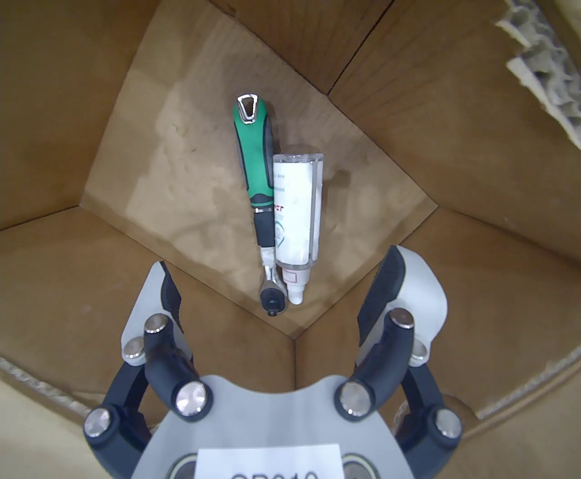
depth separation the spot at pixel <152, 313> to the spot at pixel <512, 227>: 39 mm
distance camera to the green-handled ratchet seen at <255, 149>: 165 mm
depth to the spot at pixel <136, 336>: 80 mm
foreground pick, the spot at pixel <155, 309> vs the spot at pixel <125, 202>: the spot at pixel <155, 309>
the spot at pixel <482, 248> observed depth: 145 mm
